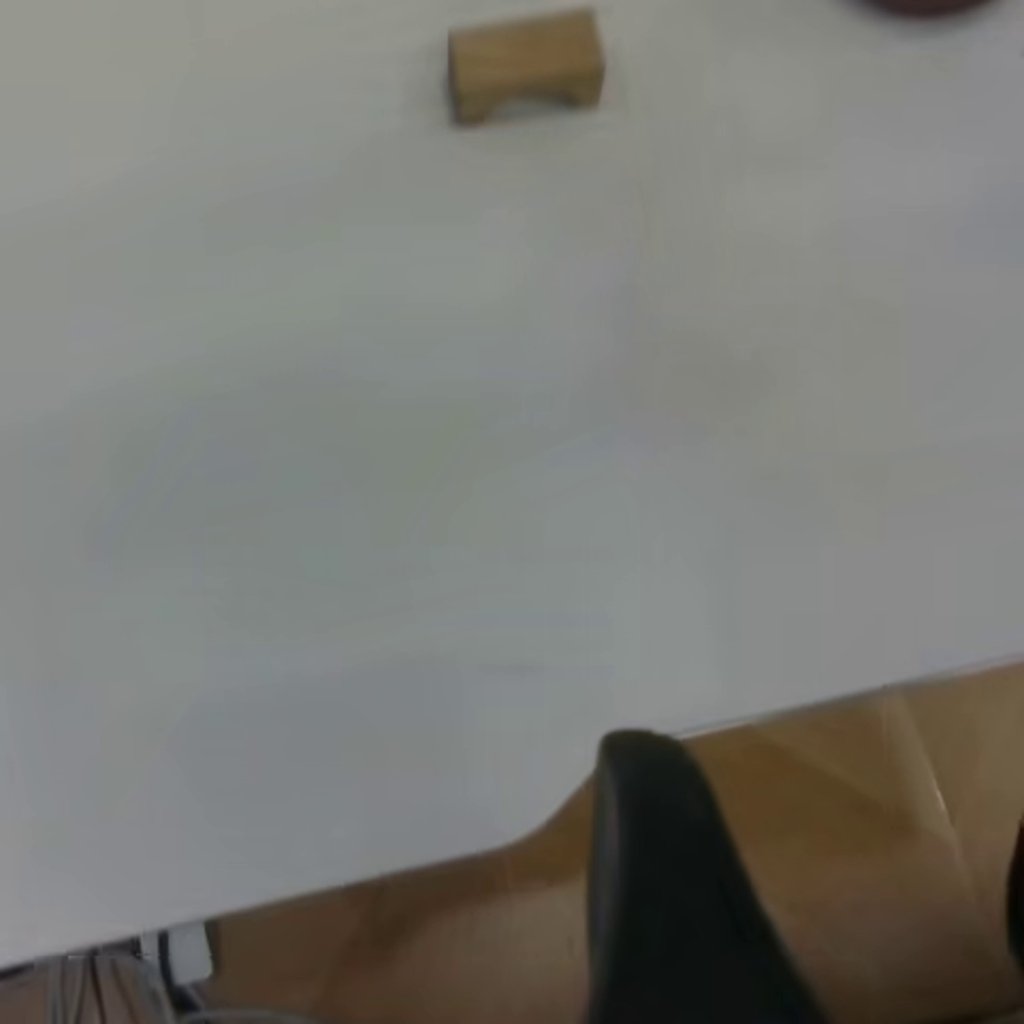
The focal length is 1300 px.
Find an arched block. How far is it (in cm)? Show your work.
Pixel: (528, 65)
Endpoints: (448, 79), (602, 55)
Apparent span = √((602 - 448)² + (79 - 55)²) = 156 px
Physical span ≈ 6.4 cm
Depth = focal length × physical span / apparent span = 1300 × 6.4 / 156 = 53.3 cm
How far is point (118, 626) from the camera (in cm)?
51.5
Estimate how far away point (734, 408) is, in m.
0.527
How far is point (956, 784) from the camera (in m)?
1.274
